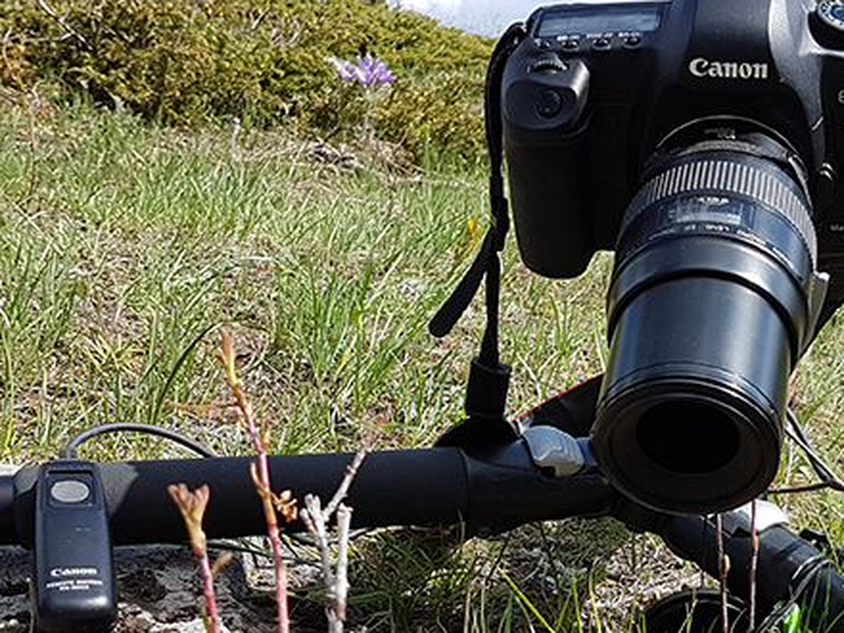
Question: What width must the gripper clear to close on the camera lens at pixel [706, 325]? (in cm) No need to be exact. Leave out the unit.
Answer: 6

